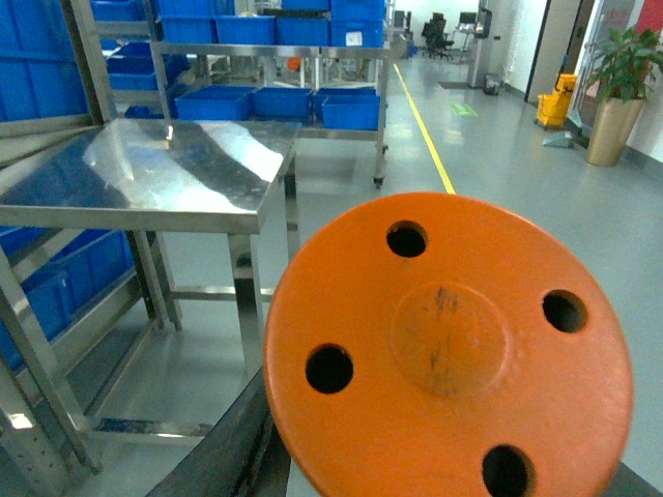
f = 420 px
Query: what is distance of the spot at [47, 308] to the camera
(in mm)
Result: Close to 1058 mm.
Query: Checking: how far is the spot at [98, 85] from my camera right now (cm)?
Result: 111.5 cm, roughly.
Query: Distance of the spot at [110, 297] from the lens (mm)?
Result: It's roughly 1304 mm from the lens.
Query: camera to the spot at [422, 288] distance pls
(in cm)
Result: I'd estimate 8.0 cm.
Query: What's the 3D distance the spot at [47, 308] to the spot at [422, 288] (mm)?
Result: Just about 1245 mm.
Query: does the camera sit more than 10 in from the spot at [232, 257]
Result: Yep
